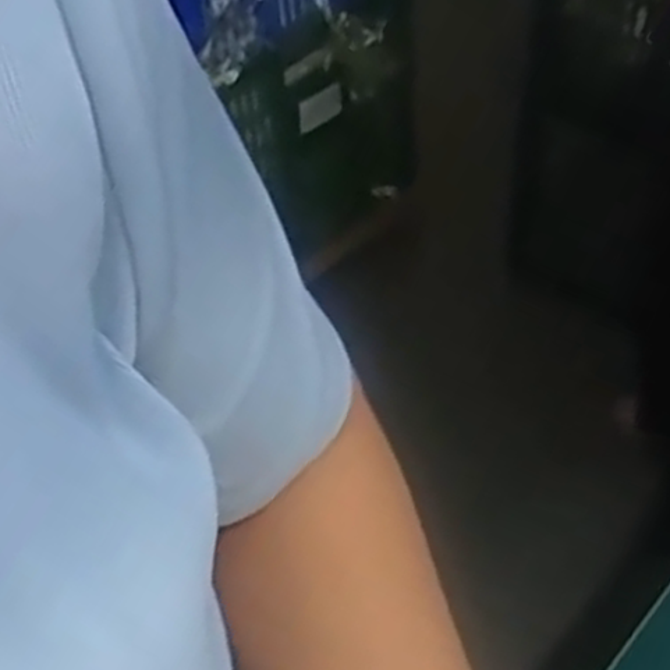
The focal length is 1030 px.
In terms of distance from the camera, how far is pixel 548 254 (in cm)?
170.7

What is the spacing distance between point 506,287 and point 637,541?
0.49 m

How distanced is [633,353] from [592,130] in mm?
378

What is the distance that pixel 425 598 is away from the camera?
35.3 centimetres

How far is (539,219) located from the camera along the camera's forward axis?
5.592 feet

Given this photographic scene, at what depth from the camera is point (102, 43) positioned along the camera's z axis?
0.731 feet

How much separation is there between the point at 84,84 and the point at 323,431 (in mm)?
160

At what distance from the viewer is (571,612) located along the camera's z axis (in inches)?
68.94

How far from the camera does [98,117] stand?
22.5 cm

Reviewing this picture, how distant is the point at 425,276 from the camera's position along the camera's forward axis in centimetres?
189.4

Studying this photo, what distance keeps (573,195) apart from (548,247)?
10.7cm

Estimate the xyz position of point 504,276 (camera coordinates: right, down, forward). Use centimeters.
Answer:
(30.0, -9.9, 179.9)

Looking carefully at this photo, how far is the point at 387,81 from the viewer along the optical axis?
148.0cm

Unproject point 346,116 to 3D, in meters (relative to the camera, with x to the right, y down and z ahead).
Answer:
(0.020, -0.314, 1.537)

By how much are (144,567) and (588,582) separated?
1.65 m

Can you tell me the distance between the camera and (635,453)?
1718 millimetres

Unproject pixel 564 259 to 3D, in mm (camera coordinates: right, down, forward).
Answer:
(383, -122, 1697)
